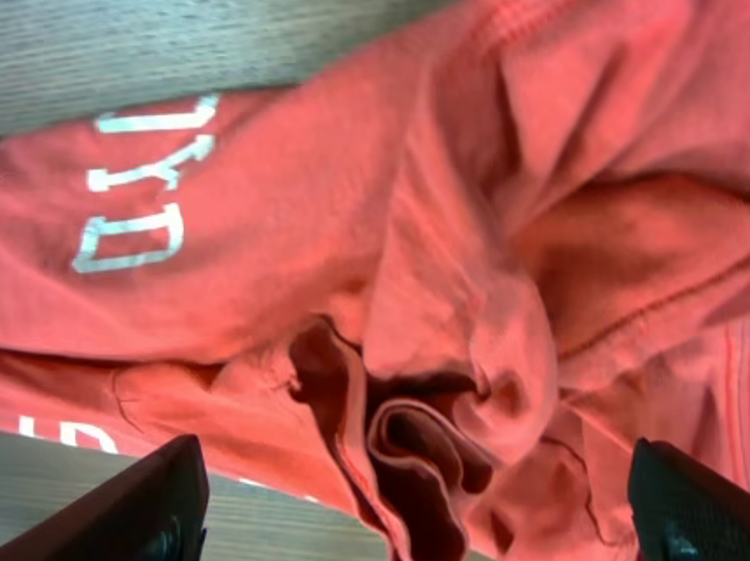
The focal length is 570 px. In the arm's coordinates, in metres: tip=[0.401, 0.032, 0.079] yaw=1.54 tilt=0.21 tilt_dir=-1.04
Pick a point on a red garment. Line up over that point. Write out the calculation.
Red garment: pixel (432, 270)
Going straight down, the gripper lands at: (471, 278)
Error right in the image ≈ -0.011 m
Error up in the image ≈ -0.001 m
Image right, in the arm's axes = (cos(yaw), sin(yaw)) = (cos(1.54), sin(1.54)) = (0.031, 1.000)
Image up, in the arm's axes = (-sin(yaw), cos(yaw)) = (-1.000, 0.031)
Move = error right · image right + error up · image up = -0.011 · (0.031, 1.000) + (-0.001) · (-1.000, 0.031) = (0.001, -0.011) m
New position = tip + move = (0.401, 0.032) + (0.001, -0.011) = (0.402, 0.021) m
Length of the move = √(0.001² + (-0.011)²) = 0.011 m
Lined up already (within 0.02 m)? 0.011 < 0.02, so yes
